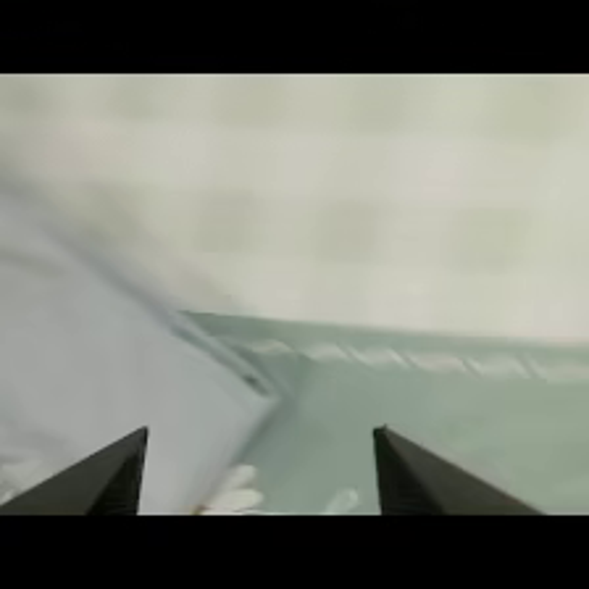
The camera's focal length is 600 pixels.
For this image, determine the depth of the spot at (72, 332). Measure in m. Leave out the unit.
0.432

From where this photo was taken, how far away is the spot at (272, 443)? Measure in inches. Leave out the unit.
16.0

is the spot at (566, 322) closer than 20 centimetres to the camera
no

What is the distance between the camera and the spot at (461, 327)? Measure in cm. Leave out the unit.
36.5

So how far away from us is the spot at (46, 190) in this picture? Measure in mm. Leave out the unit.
419

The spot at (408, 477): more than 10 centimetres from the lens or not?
yes

